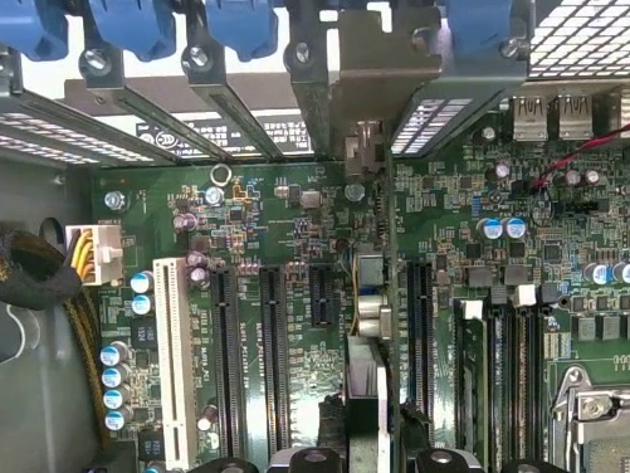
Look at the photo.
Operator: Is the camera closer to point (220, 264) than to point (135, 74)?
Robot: No.
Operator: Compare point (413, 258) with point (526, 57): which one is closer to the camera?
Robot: Point (526, 57).
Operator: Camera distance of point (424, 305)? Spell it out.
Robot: Twenty centimetres.
